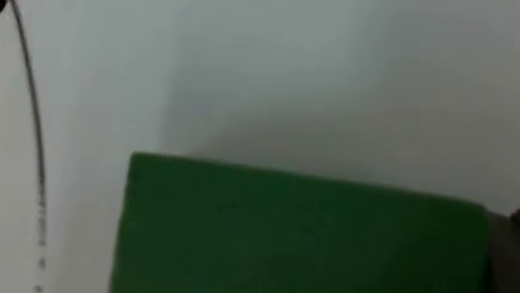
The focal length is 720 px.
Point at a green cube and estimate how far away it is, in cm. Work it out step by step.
Location: (290, 248)
Edges: (116, 242), (488, 266)
Apparent size = √((488 − 116)² + (266 − 242)²) = 373 px
Real size ≈ 5.1 cm
Distance = focal length × real size ÷ apparent size = 720 × 5.1 ÷ 373 = 9.8 cm
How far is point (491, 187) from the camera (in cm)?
15.1
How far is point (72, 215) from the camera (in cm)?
15.5
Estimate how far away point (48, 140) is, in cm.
15.8
